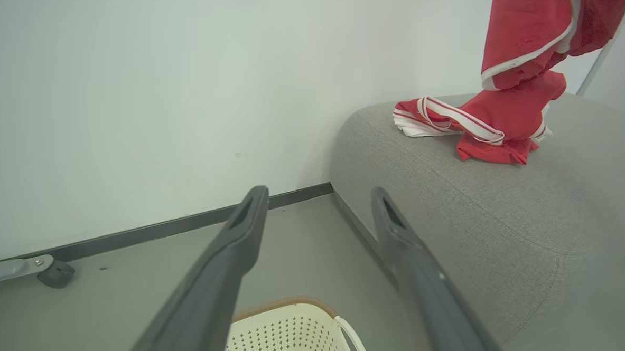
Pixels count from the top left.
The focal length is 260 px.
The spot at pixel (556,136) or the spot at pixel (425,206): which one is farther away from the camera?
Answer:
The spot at pixel (556,136) is deeper.
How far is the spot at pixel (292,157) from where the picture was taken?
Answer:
It's 29.1 inches away.
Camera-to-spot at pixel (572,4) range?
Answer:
12.2 inches, roughly.
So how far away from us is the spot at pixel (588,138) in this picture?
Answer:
Estimated at 21.8 inches.
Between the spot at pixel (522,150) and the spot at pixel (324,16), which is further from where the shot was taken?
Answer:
The spot at pixel (324,16), I'd say.
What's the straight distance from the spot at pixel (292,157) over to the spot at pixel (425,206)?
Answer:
They're about 15.7 inches apart.
